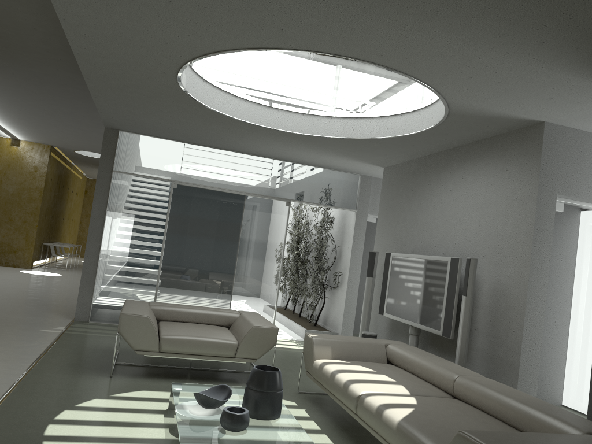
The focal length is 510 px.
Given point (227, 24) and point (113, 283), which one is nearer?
point (227, 24)

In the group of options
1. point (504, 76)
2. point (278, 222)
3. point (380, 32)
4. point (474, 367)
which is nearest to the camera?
point (380, 32)

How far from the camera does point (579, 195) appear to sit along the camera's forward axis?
4.46m

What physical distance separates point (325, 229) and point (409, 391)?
16.5 ft

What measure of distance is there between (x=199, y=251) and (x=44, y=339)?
240cm

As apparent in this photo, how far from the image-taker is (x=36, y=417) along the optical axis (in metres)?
3.38

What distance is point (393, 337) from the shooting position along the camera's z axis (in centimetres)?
638

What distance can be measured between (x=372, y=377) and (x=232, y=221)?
4.12 metres

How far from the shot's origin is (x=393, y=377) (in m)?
4.08

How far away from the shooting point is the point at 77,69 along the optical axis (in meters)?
6.68

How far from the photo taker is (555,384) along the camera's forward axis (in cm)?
455

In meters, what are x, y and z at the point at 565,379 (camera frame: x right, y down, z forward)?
(2.41, 1.41, 4.58)

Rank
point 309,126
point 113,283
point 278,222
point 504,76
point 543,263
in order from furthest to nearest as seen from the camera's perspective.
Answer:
point 278,222, point 113,283, point 309,126, point 543,263, point 504,76

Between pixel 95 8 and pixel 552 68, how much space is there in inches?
118

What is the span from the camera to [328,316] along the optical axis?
28.6ft

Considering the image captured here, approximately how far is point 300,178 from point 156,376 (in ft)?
13.2

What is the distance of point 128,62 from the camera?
430 centimetres

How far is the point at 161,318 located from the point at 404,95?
11.1 feet

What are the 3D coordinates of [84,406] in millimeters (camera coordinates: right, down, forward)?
(-1539, 1338, 3724)

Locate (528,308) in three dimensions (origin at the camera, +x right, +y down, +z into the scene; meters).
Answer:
(1.95, 0.72, 4.29)

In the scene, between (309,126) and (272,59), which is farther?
(309,126)

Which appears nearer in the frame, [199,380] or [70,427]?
[70,427]

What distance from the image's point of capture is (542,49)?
3.06m
